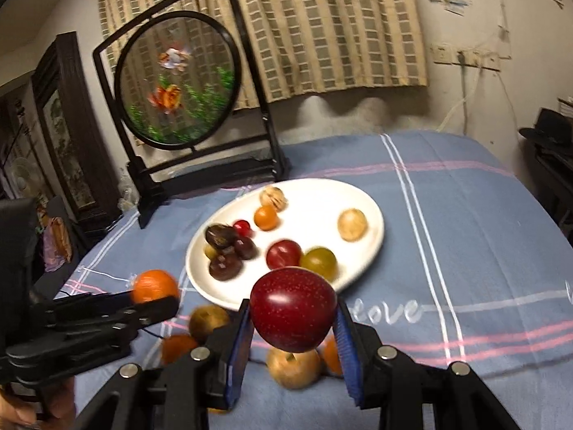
Q: Which side of the orange near [151, 284], right or left in the camera view, faces away from the dark red apple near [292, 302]?
A: Left.
Q: If the gripper were directly over the dark red apple but should be over the orange near [151, 284], which way should it shift to correct the error, left or right?
A: Left.
